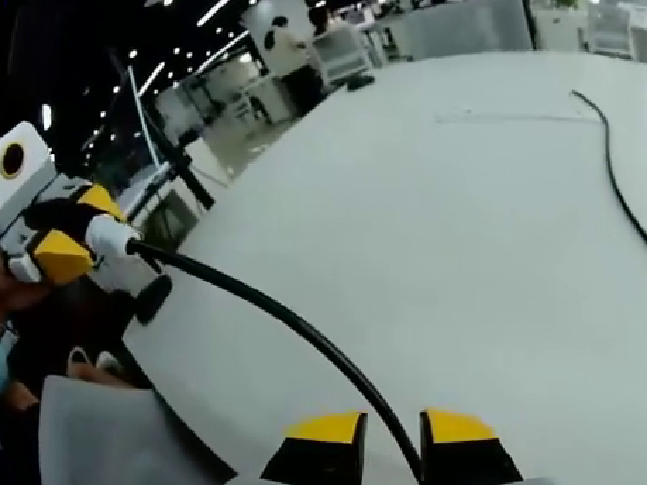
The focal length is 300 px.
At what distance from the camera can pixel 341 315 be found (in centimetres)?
27.2

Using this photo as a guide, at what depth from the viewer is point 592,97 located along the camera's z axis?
34.4 centimetres

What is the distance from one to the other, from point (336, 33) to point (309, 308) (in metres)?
2.906

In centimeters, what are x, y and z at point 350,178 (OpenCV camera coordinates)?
(3.9, -9.9, 45.1)

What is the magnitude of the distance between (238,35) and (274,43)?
275.1cm

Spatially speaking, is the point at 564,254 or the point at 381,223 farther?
the point at 381,223

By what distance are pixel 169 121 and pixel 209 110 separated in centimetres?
81.3

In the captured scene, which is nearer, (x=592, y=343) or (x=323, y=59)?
(x=592, y=343)

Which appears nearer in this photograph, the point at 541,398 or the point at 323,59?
the point at 541,398

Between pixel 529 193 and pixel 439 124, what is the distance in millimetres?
252

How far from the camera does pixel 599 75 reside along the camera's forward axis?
0.401 meters

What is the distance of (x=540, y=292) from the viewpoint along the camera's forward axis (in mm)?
189

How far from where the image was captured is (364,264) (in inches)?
12.05

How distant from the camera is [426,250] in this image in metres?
0.280

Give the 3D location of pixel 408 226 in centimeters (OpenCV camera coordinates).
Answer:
(9.1, -1.8, 31.6)

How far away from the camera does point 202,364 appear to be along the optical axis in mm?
316

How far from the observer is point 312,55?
2.647 m

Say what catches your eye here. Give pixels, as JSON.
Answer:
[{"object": "cable", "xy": [340, 361]}]
